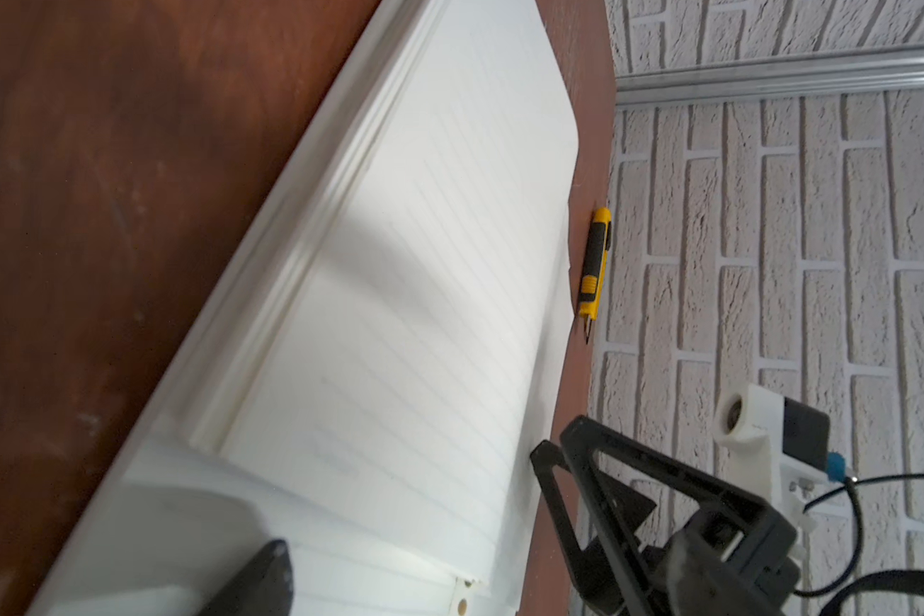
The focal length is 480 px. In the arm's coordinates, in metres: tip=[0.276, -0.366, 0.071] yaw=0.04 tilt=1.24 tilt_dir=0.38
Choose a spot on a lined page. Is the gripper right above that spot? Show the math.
Lined page: at (379, 421)
Going straight down, the gripper lands at: (294, 501)
Error right in the image ≈ 0.020 m
Error up in the image ≈ 0.011 m
Image right, in the arm's axes = (cos(yaw), sin(yaw)) = (cos(0.04), sin(0.04)) = (0.999, 0.040)
Image up, in the arm's axes = (-sin(yaw), cos(yaw)) = (-0.040, 0.999)
Move = error right · image right + error up · image up = 0.020 · (0.999, 0.040) + 0.011 · (-0.040, 0.999) = (0.020, 0.012) m
New position = tip + move = (0.276, -0.366) + (0.020, 0.012) = (0.296, -0.354) m
Distance to move = √(0.020² + 0.012²) = 0.023 m
Lined up (within 0.02 m)? 0.023 ≥ 0.02, so no
